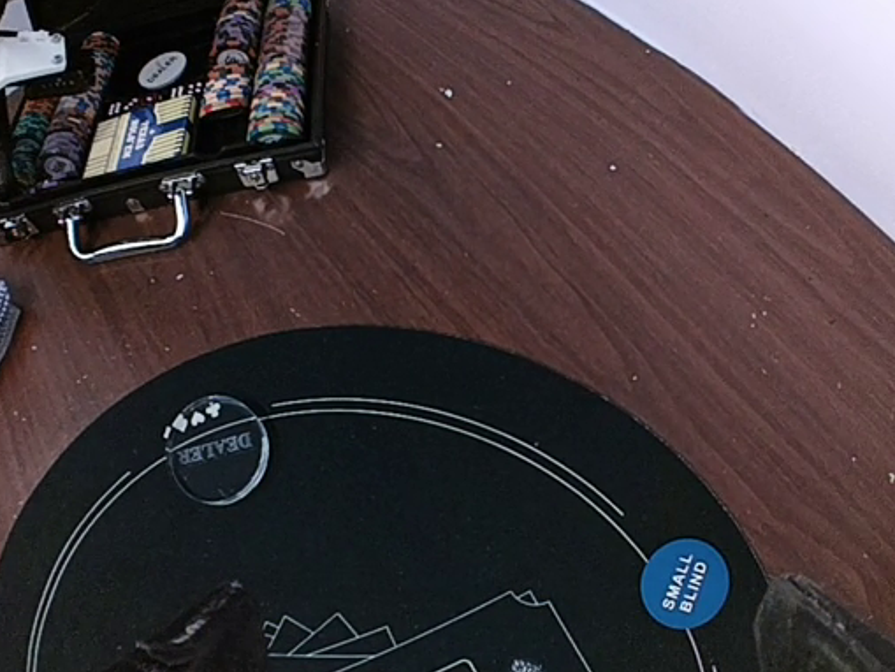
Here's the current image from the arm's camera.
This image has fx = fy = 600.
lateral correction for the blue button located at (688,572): 0.10 m right
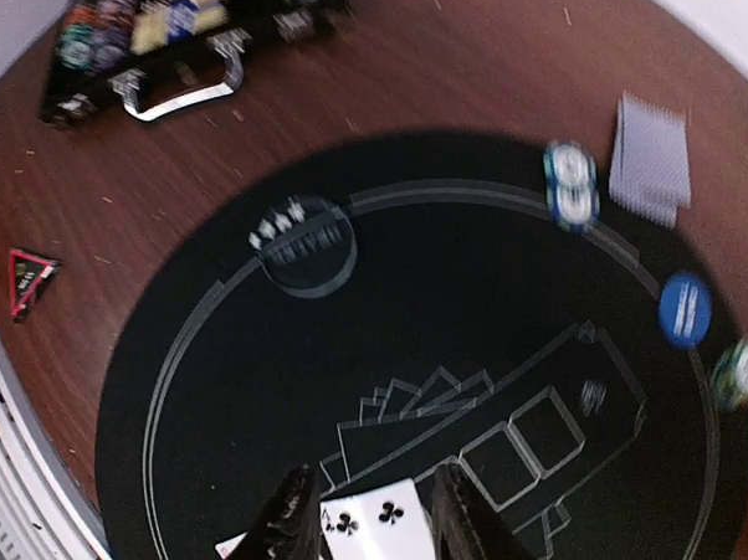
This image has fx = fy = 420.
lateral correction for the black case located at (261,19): 0.09 m left
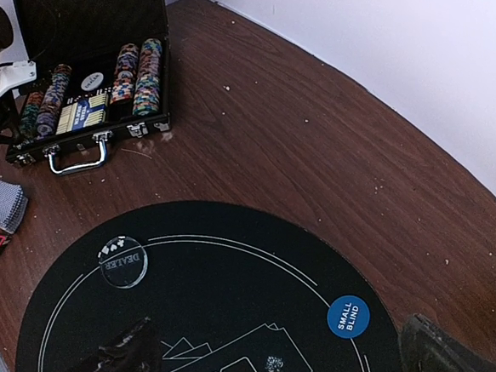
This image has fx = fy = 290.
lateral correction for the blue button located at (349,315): 0.08 m right
